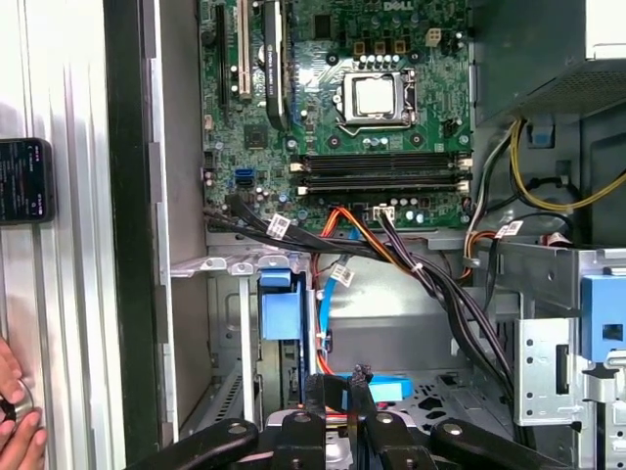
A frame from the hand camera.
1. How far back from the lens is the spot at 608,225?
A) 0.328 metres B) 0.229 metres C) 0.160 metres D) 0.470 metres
A)
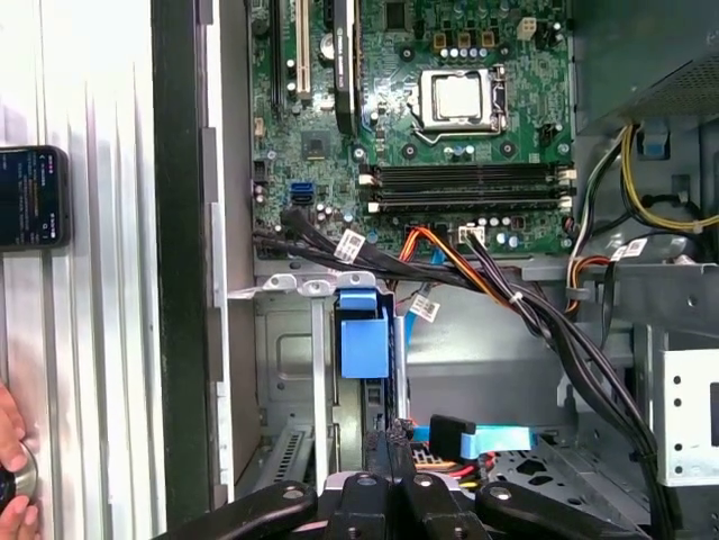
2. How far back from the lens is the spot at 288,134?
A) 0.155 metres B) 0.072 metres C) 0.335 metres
C)
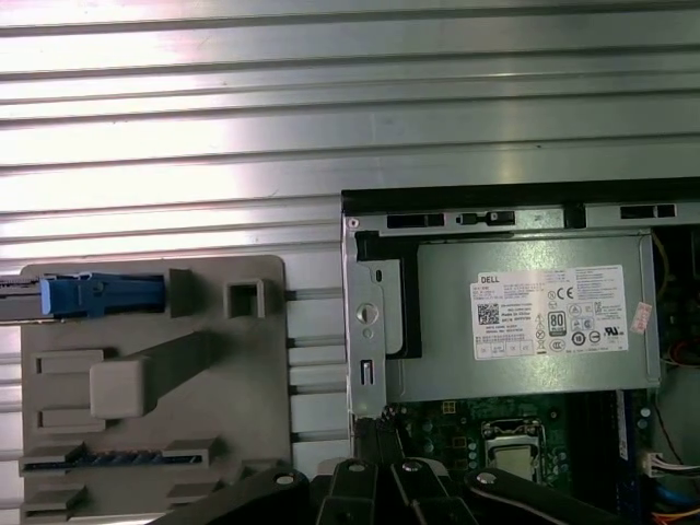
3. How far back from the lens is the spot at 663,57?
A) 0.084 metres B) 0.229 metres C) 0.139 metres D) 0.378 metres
D)
